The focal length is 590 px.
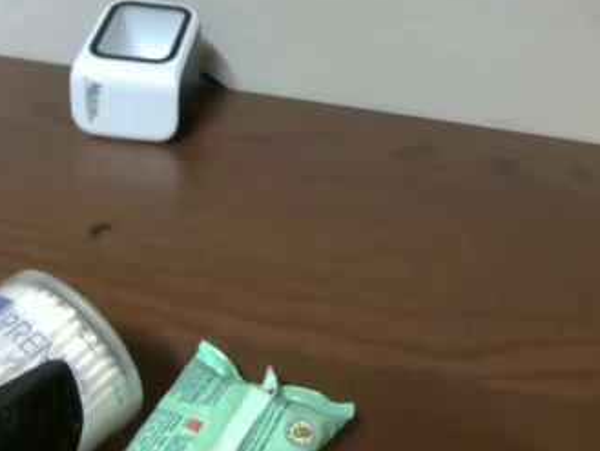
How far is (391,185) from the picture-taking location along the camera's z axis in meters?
0.480

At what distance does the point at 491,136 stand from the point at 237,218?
0.943ft

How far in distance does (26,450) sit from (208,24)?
55.5 cm

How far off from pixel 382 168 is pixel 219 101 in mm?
192

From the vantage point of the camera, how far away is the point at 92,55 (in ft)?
1.613

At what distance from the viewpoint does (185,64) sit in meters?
0.502

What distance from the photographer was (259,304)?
35.5 cm

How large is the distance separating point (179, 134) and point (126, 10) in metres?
0.122

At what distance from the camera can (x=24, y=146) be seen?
0.495 meters

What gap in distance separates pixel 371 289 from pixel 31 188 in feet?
0.836

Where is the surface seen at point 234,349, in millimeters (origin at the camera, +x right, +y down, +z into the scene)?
(-34, 66, 324)

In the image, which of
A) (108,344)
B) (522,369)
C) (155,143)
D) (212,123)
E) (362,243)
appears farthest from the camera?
(212,123)

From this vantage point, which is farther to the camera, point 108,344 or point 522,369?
point 522,369

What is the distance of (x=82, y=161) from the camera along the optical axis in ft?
1.578

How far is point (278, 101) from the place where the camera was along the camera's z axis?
603mm

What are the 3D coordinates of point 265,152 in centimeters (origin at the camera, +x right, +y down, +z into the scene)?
(-2.8, -6.3, 51.1)

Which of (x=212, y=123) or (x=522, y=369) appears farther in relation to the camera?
(x=212, y=123)

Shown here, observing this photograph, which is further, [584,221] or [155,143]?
[155,143]

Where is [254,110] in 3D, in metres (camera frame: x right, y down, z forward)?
(-0.043, -0.113, 0.582)

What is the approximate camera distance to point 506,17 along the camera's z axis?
527mm

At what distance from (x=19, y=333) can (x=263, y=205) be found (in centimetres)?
23.8

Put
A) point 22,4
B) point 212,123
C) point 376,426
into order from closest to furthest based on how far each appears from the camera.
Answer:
point 376,426 → point 212,123 → point 22,4

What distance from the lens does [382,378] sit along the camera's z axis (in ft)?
1.023
